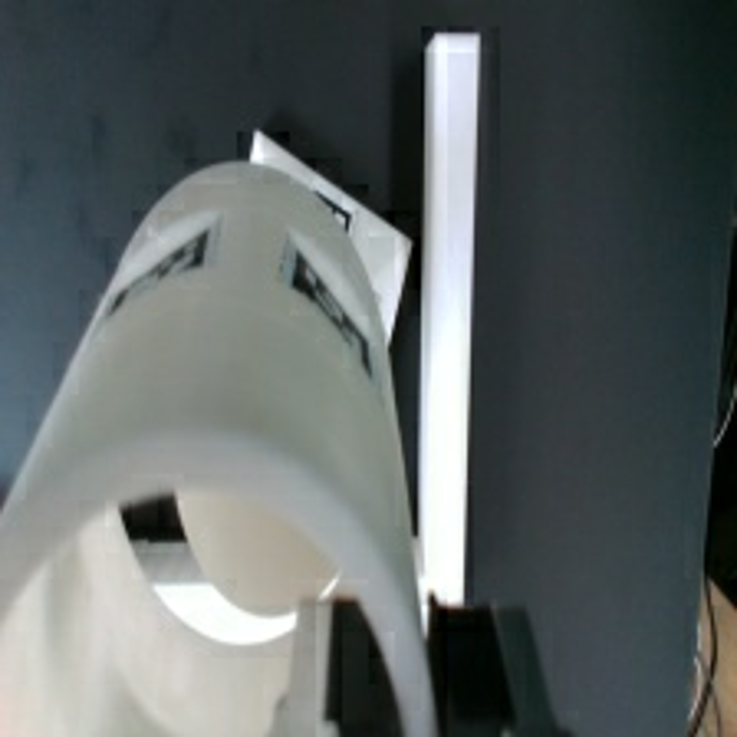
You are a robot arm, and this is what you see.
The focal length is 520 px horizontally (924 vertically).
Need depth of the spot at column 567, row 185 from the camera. 28.1 cm.
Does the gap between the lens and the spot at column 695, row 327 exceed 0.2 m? yes
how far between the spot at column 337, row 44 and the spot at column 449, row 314 I'd say 9.7 cm.
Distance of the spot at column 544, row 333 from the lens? Maybe 28.9 cm.
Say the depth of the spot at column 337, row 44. Looks like 26.7 cm.
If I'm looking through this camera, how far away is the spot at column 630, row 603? The depth is 31.1 cm.
